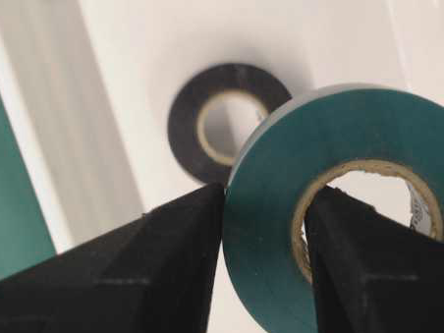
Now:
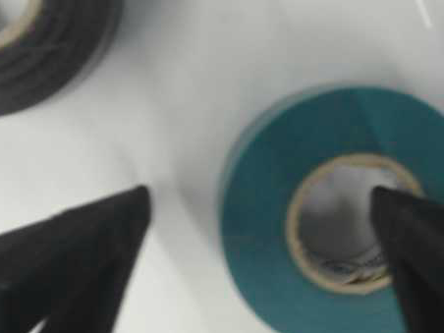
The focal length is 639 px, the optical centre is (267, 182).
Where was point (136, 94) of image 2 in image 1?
hidden
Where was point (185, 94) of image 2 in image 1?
hidden
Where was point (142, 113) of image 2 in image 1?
hidden
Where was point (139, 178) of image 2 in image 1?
hidden
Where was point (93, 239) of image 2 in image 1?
on the gripper
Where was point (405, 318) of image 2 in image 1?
on the gripper
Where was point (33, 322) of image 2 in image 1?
on the gripper
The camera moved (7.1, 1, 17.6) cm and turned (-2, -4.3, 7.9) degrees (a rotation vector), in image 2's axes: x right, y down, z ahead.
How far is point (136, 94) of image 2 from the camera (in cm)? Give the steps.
In image 1: hidden, so can't triangulate
Estimated depth ≈ 17.4 cm
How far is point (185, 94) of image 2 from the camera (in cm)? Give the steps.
In image 1: hidden, so can't triangulate
Estimated depth ≈ 17.6 cm
